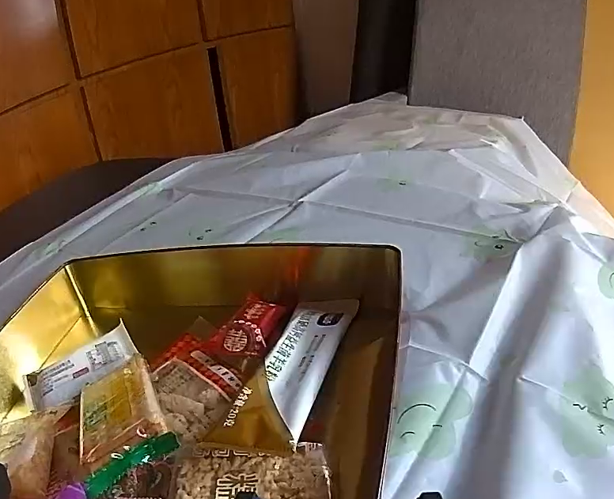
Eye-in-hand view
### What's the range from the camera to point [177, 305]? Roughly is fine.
It's about 37 cm away.

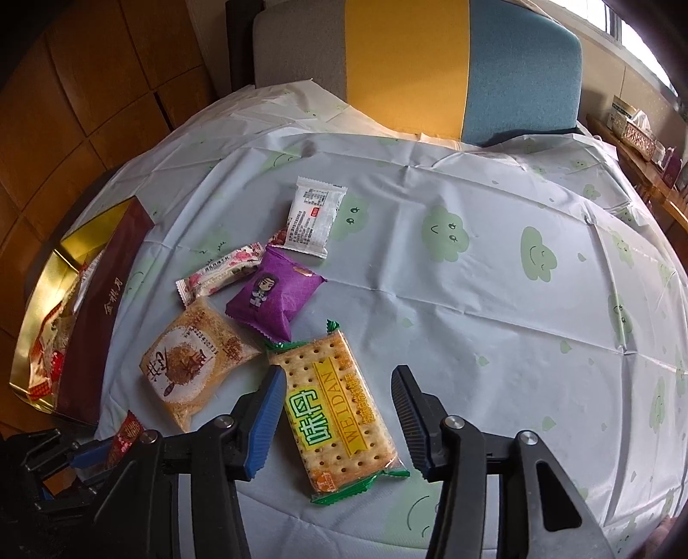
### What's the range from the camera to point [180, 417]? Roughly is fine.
It's about 14 cm away.

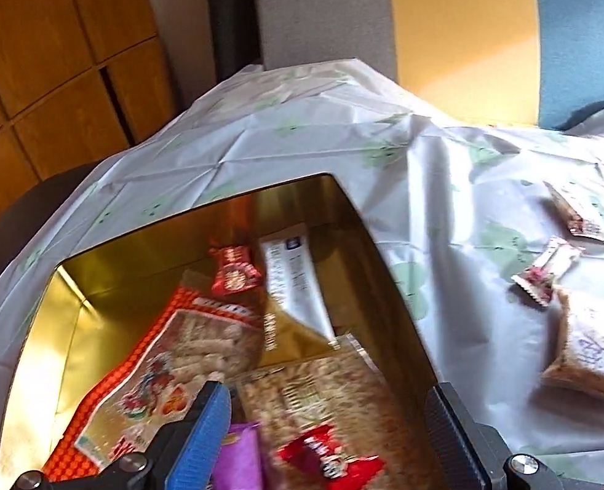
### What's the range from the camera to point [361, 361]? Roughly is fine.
It's about 19 cm away.

